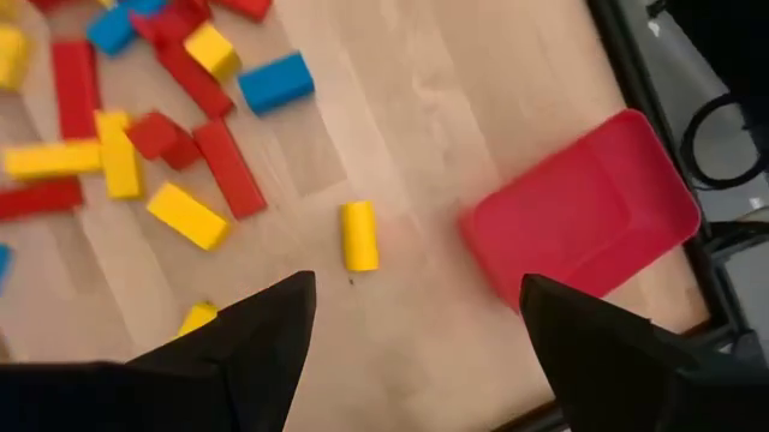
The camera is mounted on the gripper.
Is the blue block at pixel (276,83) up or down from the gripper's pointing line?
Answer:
Up
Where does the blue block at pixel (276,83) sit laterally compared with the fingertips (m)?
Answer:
Left: 0.106 meters
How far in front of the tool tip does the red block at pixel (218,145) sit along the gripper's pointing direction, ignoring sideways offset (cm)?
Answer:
25.0 centimeters
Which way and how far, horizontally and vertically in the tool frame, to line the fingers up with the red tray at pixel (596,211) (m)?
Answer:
Right: 0.203 meters; down: 0.076 meters
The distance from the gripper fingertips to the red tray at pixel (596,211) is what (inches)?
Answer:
13.8 inches
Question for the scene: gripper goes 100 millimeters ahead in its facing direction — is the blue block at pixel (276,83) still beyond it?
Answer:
Yes
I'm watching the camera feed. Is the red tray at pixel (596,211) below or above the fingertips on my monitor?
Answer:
Above
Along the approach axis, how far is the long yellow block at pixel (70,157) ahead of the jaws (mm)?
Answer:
230 millimeters
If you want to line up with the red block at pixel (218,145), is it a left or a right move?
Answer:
Left
